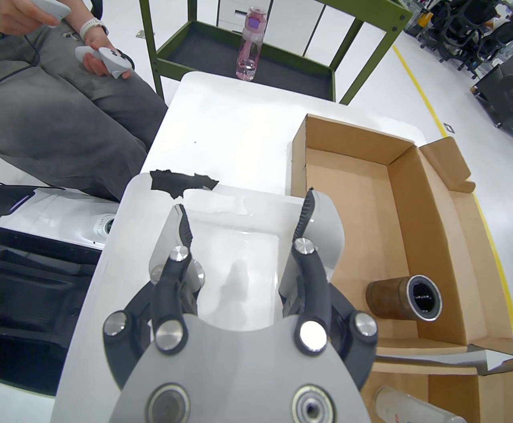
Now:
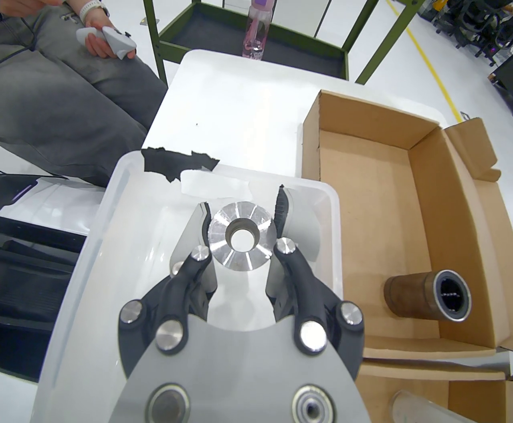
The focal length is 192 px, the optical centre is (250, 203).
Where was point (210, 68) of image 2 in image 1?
[207, 90]
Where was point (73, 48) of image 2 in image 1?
[73, 65]
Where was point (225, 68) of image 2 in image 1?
[221, 89]
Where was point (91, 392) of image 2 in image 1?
[97, 394]
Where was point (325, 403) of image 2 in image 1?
on the gripper
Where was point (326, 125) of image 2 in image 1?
[312, 144]
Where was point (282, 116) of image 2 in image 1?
[273, 135]
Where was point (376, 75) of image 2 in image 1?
[361, 93]
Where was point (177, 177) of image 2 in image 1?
[180, 194]
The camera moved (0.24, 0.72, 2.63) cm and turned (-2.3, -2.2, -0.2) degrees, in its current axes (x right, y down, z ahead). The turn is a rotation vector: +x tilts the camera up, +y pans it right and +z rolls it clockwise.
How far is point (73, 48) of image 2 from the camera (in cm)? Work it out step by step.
In image 1: (73, 65)
Lens distortion: too large to triangulate
Estimated depth ≈ 37.6 cm
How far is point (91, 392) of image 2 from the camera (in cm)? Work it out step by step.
In image 1: (97, 394)
Lens distortion: too large to triangulate
Estimated depth ≈ 17.0 cm
